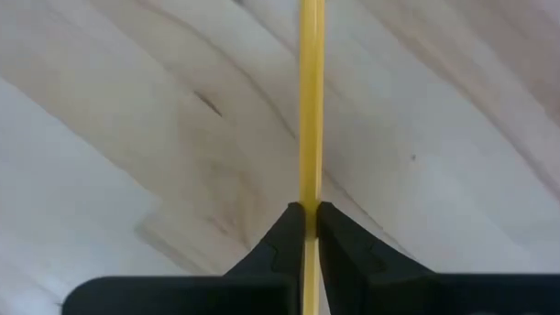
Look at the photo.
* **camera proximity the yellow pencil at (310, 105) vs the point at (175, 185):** The yellow pencil at (310, 105)
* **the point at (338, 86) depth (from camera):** 12 centimetres
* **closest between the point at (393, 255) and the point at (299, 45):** The point at (393, 255)
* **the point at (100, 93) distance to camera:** 12 centimetres
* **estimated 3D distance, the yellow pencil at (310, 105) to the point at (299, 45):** 3 centimetres
